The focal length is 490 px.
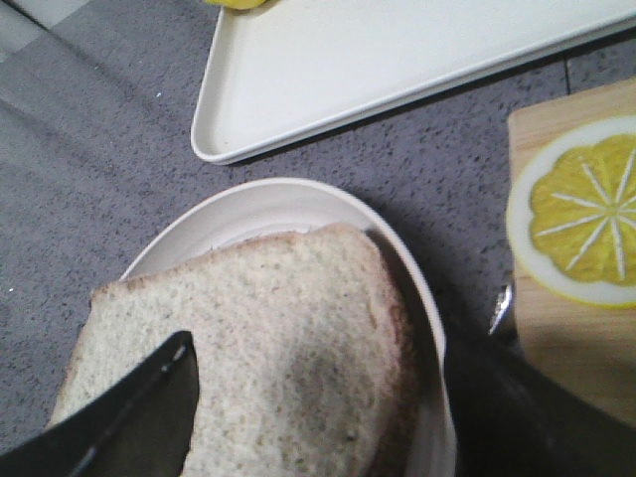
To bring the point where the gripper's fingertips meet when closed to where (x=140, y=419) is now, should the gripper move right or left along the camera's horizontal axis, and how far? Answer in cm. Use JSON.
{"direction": "left", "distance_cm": 3.2}

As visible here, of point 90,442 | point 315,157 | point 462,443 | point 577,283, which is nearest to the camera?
point 90,442

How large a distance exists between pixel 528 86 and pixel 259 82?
164 millimetres

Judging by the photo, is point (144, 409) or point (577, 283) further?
point (577, 283)

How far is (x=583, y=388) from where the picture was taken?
0.415 feet

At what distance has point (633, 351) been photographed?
0.12m

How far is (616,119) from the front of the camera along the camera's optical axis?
0.15m

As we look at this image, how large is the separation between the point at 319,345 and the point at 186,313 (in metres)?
0.06

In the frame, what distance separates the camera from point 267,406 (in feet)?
0.51

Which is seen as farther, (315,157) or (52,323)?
(52,323)

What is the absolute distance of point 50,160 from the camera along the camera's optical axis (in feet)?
1.45

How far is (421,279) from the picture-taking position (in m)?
0.15

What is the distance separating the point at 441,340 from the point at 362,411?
0.104 ft

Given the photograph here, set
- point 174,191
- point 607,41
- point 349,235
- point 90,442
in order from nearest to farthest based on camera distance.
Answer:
1. point 90,442
2. point 349,235
3. point 607,41
4. point 174,191

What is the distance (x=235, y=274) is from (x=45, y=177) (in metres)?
0.33

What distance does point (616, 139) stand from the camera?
14.9 cm

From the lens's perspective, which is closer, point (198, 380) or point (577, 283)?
point (198, 380)

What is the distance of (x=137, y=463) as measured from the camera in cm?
8.0

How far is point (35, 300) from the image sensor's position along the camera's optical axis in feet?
1.11

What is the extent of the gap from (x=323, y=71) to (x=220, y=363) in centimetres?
17.2

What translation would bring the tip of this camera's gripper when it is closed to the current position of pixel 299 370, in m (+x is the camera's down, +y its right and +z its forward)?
(0.013, -0.008, 0.038)

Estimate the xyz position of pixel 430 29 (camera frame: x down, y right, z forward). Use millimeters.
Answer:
(-96, 57, 240)

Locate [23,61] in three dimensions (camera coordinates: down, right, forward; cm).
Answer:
(-21.7, -38.2, 64.7)

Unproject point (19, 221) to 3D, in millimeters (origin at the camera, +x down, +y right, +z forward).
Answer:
(-5, -248, 415)

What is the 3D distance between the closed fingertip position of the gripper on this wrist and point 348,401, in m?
0.04

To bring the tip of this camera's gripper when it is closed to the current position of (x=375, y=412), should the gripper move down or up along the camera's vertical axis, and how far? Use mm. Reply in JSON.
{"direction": "down", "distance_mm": 22}
